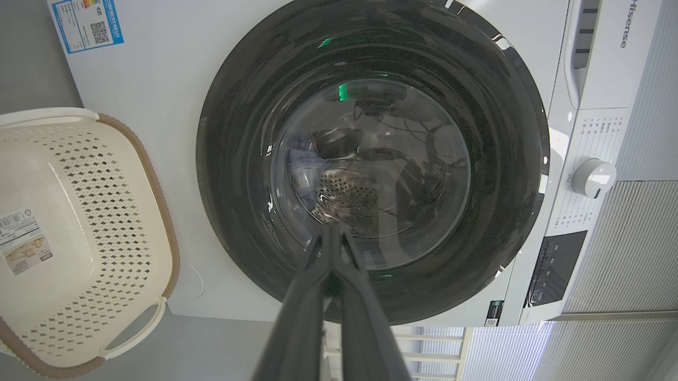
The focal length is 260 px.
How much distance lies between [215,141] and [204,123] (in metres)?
0.026

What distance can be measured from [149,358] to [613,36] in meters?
0.886

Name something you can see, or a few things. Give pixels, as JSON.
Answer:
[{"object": "perforated drum", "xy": [344, 193]}]

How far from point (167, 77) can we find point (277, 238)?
274mm

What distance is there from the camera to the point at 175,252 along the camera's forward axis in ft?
1.371

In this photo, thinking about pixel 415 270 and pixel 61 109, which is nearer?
pixel 61 109

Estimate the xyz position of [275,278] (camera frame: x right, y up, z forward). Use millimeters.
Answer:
(-96, -144, 399)

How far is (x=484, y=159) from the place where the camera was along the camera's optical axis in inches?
12.58

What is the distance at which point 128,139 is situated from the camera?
1.146 feet

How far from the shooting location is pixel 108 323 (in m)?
0.336

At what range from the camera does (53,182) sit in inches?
14.03

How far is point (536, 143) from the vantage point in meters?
0.288

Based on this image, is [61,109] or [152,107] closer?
[61,109]

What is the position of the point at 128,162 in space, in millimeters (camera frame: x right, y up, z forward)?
(-301, 32, 368)

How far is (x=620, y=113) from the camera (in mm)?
289

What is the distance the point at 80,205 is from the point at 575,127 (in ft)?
2.274

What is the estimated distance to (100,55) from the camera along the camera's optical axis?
1.146 feet
